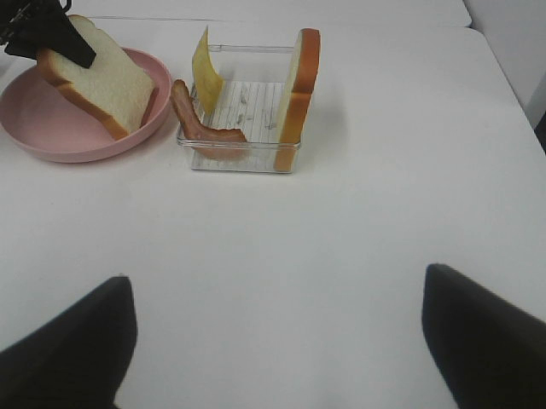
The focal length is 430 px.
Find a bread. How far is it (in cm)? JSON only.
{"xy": [299, 85], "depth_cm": 38.9}
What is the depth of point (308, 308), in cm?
37.0
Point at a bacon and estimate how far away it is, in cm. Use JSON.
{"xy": [194, 130], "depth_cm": 45.2}
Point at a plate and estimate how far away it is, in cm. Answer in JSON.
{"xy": [51, 141], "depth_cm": 50.6}
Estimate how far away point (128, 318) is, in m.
0.113
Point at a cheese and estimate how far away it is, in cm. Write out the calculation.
Location: (206, 69)
Endpoints: (199, 39), (214, 109)
Size in pixels = sqrt((214 - 199)^2 + (109 - 39)^2) = 72 px
Actual size: about 8.5 cm
Depth = focal length * actual size / size in pixels = 430 * 8.5 / 72 = 50.8 cm
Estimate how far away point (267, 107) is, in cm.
55.2
